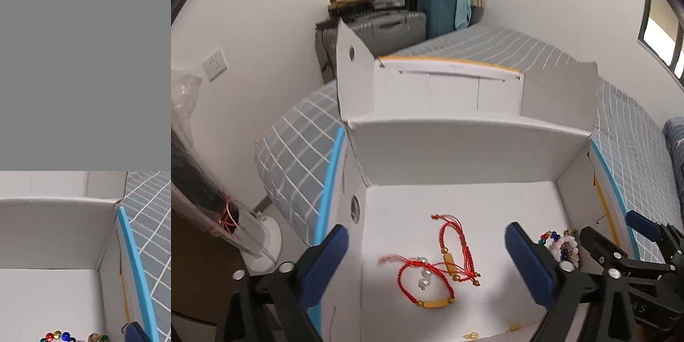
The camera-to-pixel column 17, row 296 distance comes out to 0.246 meters.
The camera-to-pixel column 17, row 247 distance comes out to 0.237 meters.
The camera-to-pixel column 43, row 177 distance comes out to 0.388 meters.
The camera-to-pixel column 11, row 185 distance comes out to 0.380 meters.
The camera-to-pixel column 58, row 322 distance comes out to 0.233 meters.
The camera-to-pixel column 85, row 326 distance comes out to 0.236 meters.
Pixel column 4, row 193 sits 0.381 meters from the camera.
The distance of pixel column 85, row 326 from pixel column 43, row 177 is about 0.307 meters.
